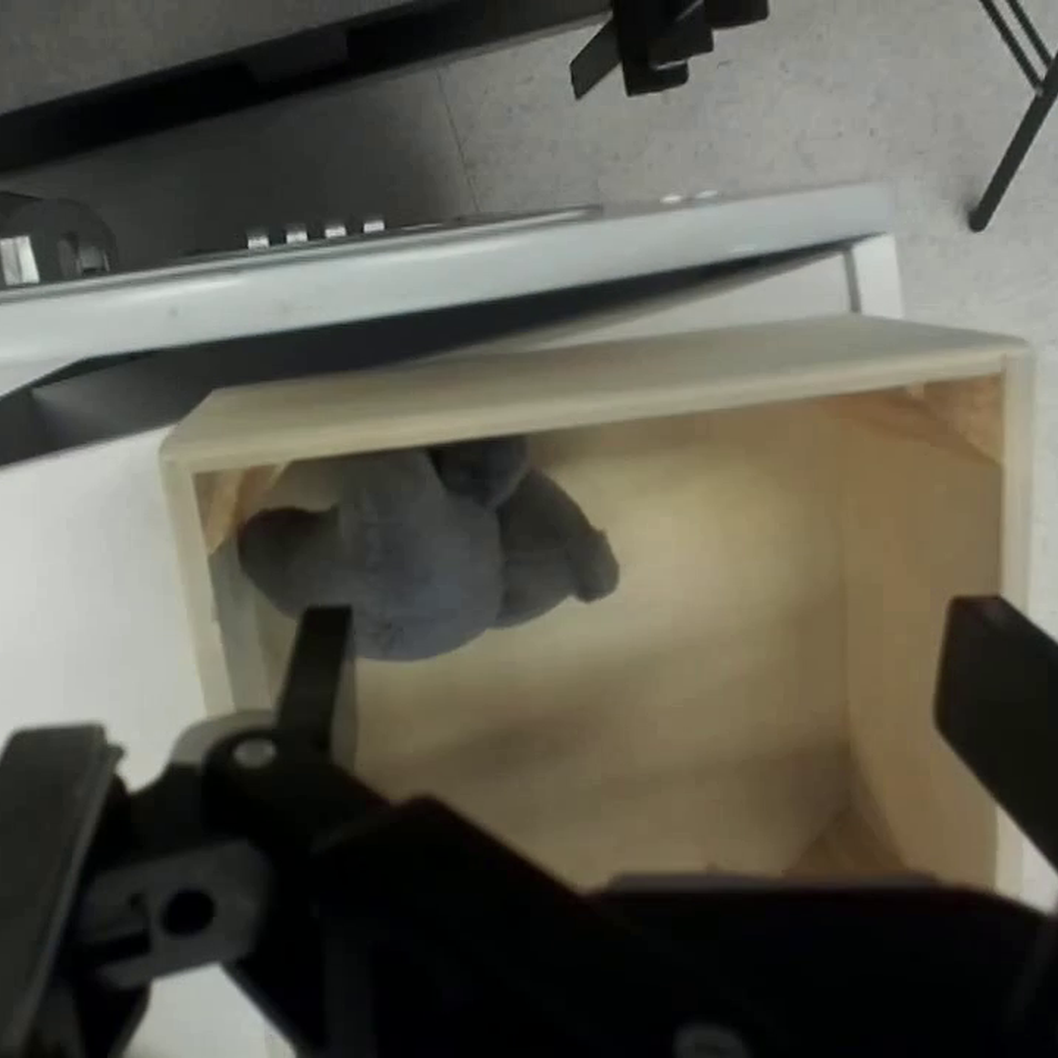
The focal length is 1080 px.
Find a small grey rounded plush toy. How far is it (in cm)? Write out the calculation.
Position in the image: (456, 545)
Opposite edges: (271, 599), (568, 495)
Apparent size = √((568 − 271)² + (599 − 495)²) = 315 px
Real size ≈ 5.6 cm
Distance = focal length × real size ÷ apparent size = 1080 × 5.6 ÷ 315 = 19.2 cm
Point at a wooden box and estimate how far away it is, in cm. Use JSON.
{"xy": [685, 729], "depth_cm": 23.7}
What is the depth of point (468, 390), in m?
0.179
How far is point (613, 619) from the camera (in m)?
0.230
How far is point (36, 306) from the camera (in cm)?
16.4
